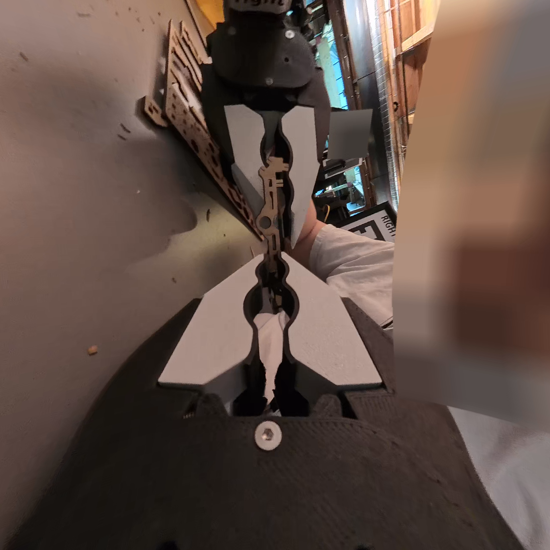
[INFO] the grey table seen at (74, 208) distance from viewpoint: 8 centimetres
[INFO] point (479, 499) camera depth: 4 centimetres
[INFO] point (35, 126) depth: 8 centimetres
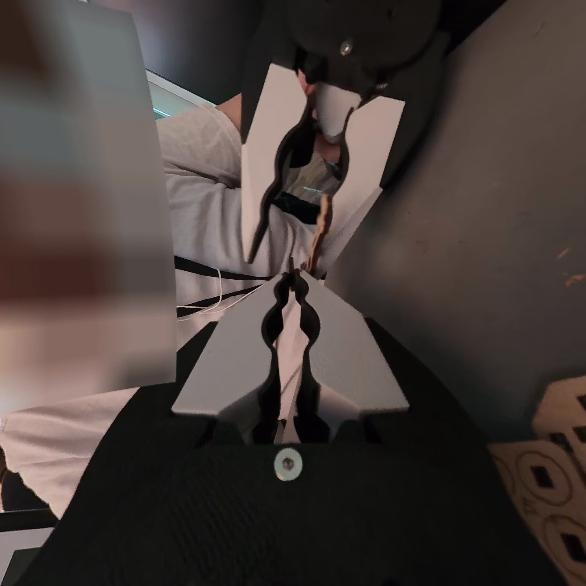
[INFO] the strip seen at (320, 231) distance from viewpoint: 12 centimetres
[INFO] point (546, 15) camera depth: 10 centimetres
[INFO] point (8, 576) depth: 37 centimetres
